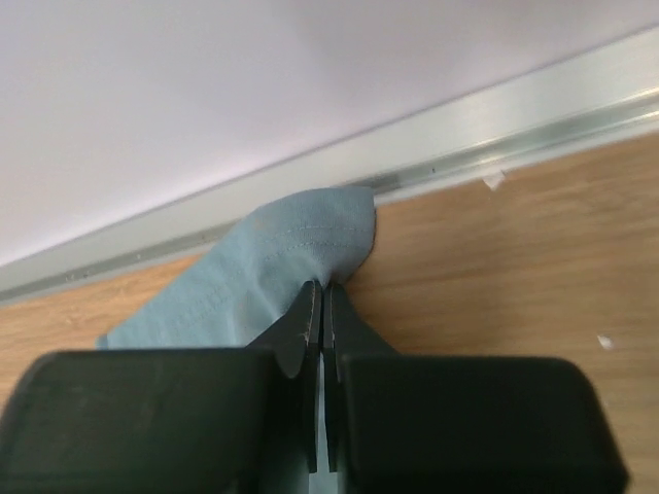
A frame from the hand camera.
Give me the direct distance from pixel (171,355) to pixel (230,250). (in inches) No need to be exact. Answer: The distance is about 6 inches.
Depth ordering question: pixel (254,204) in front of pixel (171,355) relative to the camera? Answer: nope
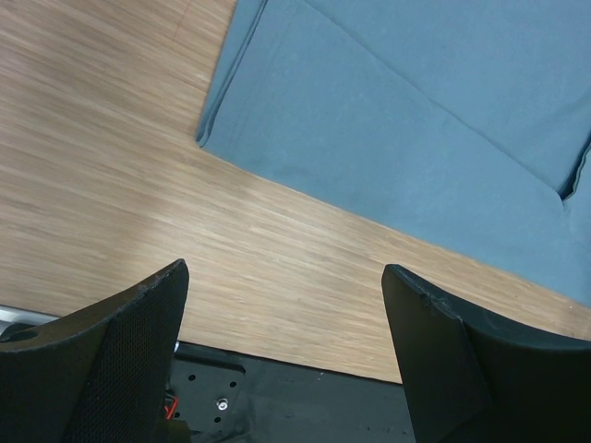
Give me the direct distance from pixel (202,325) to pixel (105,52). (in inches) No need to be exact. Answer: The distance is about 9 inches.
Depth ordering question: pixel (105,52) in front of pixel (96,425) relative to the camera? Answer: nope
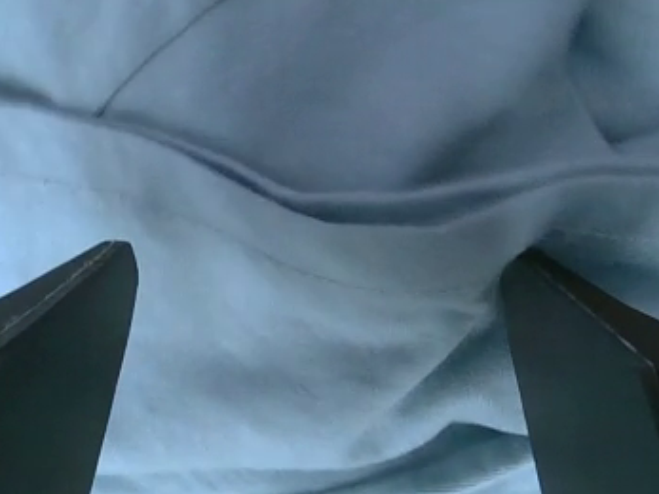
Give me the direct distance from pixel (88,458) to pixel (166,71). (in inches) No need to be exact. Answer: The distance is about 3 inches.
